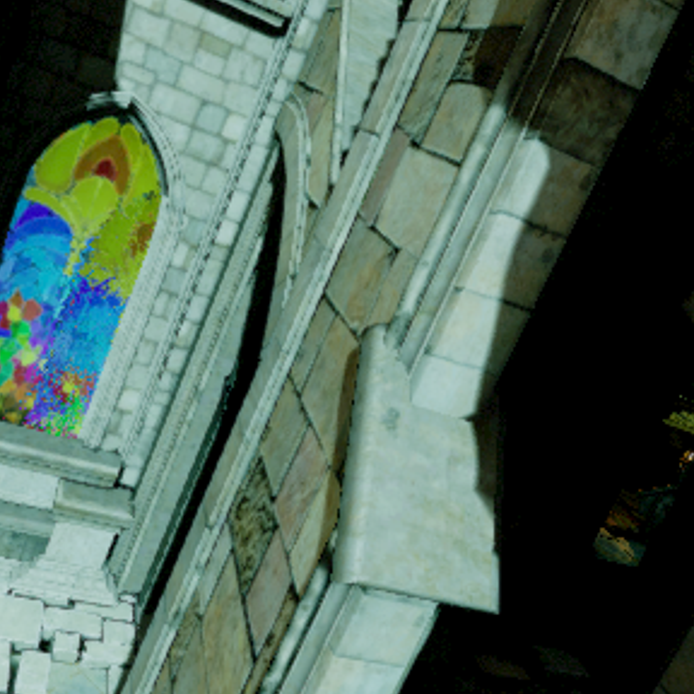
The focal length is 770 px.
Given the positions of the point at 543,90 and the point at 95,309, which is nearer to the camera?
the point at 543,90

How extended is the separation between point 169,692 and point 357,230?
3.93 meters

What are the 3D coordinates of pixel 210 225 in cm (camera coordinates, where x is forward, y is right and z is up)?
(936, -169, 155)

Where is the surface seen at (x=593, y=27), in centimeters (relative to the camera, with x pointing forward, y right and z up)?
(372, 122, 160)

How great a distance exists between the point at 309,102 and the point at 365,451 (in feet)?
16.3

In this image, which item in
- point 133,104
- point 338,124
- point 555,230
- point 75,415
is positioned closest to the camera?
point 555,230

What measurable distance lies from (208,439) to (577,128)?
22.3 ft

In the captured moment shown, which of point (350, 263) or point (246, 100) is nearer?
point (350, 263)

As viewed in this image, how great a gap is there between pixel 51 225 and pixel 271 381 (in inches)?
496

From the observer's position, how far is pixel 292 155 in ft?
25.5

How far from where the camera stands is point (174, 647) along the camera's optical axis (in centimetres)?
657

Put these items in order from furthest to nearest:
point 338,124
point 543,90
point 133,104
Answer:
1. point 133,104
2. point 338,124
3. point 543,90

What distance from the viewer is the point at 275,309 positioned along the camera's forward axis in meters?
6.73

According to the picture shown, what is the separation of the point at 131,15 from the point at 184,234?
261 cm

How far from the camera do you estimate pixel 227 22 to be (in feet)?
27.9

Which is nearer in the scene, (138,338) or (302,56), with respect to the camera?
(302,56)

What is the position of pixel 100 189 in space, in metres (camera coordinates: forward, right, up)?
(16.68, -5.49, 3.58)

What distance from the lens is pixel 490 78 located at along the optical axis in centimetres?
423

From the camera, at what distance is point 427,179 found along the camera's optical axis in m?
4.61

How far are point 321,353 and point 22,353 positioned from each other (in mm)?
12633

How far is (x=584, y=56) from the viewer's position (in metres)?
3.77

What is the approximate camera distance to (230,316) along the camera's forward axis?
9282mm

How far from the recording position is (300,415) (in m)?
5.45
